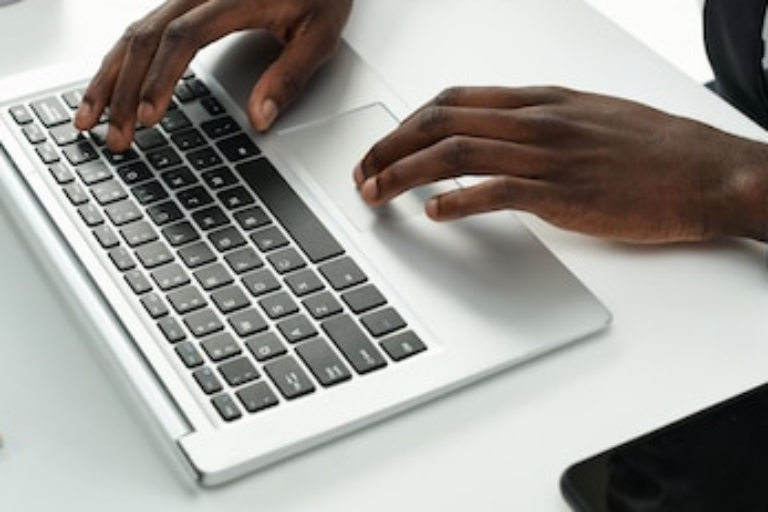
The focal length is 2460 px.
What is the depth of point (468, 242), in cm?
116.1
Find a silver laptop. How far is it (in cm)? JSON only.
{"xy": [253, 249], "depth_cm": 114.0}
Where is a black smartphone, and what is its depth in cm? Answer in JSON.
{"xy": [760, 473], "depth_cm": 103.0}
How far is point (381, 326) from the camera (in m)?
1.10
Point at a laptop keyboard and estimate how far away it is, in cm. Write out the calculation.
Location: (218, 251)
Edges: (45, 96), (364, 375)
Size in the image = sqrt((364 - 45)^2 + (375 - 96)^2) = 424 px
Real size ≈ 19.5 cm
Depth = focal length * real size / size in the image = 2460 * 19.5 / 424 = 113.1 cm
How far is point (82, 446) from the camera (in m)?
1.07
